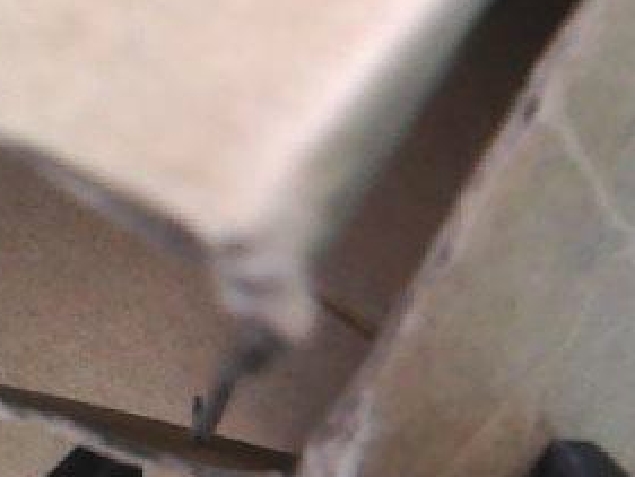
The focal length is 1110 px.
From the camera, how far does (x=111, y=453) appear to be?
11.4cm

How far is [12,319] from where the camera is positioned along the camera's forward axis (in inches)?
12.89

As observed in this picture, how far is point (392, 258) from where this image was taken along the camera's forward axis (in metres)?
0.275

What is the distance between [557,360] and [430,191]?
168 millimetres

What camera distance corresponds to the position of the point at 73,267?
1.053 feet

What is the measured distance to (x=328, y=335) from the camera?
0.279 m

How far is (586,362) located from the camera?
115 mm

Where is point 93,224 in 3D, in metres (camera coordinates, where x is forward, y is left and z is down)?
(0.321, 0.064, -0.004)

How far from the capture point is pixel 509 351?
3.90 inches

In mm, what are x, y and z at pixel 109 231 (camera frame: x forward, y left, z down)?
(318, 59, -2)

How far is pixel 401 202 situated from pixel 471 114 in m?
0.028

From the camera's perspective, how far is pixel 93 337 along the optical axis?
31.1cm

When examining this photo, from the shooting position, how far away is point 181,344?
29.8cm

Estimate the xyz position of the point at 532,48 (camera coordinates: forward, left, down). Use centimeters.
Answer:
(27.2, -5.2, -4.6)

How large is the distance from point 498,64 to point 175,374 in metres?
0.116
